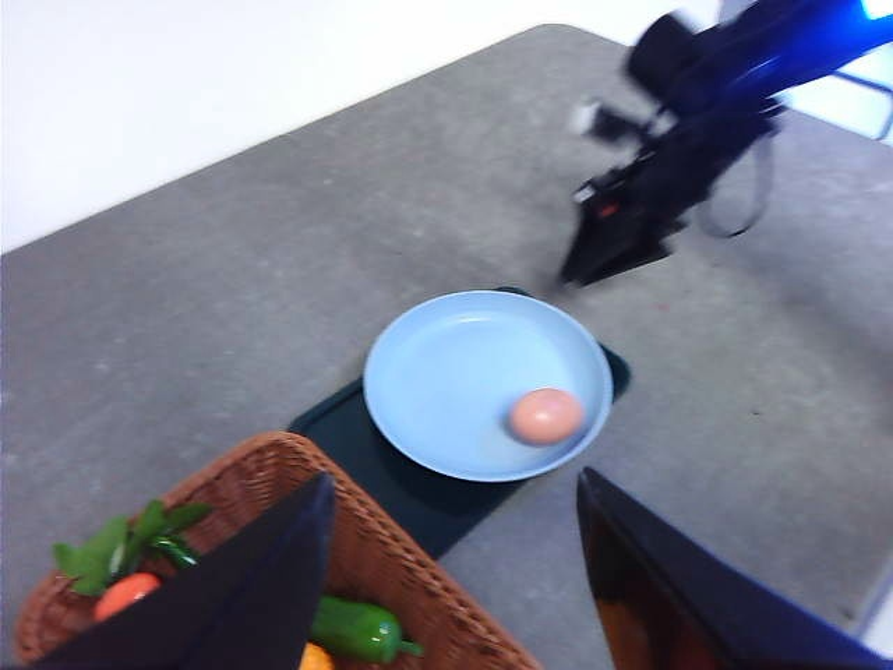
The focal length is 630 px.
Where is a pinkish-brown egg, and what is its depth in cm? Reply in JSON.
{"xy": [547, 415], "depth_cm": 50.1}
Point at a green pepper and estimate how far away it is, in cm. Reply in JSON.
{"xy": [360, 631], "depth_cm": 37.3}
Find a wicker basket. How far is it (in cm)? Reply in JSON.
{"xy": [395, 575], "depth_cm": 39.5}
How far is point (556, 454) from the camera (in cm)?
49.6
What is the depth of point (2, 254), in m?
0.679
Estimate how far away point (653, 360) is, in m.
0.581
